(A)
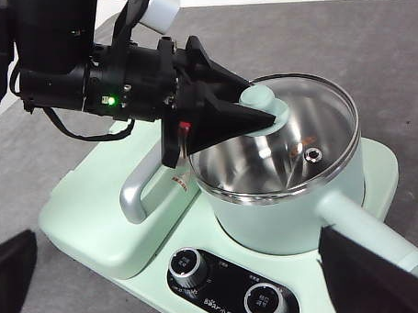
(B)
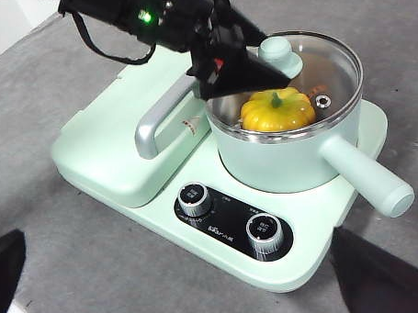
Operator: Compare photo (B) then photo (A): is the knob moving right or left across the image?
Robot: left
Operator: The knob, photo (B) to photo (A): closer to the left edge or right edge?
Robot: left edge
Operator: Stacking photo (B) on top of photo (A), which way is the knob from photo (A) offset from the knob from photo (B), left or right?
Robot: left
